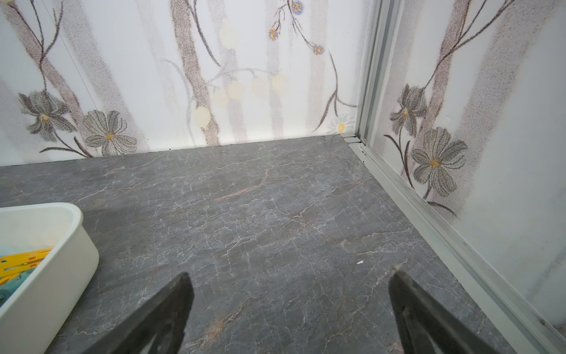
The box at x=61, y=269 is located 21.2 cm from the end effector's fingertips.
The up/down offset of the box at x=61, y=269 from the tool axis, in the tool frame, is 6.0 cm down.
